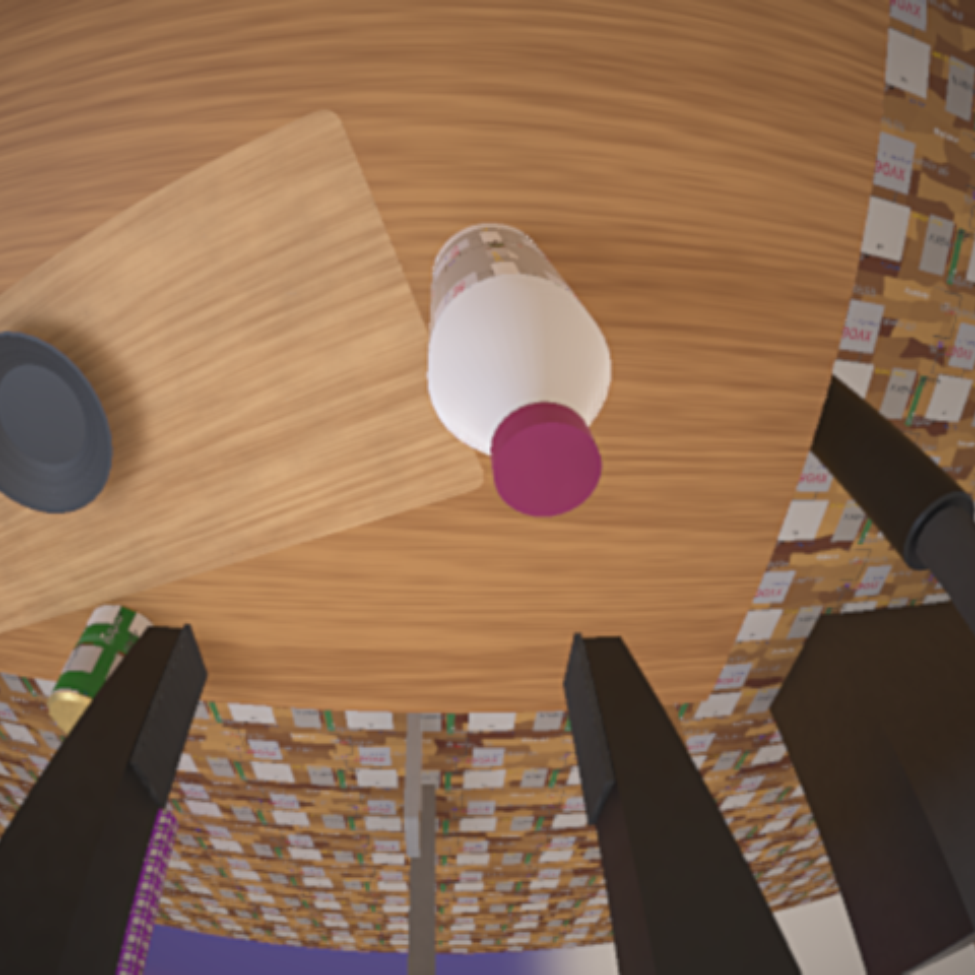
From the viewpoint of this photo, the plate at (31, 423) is 386 mm away.
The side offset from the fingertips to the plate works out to 291 mm to the left.
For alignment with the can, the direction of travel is left.
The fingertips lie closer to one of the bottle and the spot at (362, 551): the bottle.
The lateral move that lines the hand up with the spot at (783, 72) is 213 mm to the right.
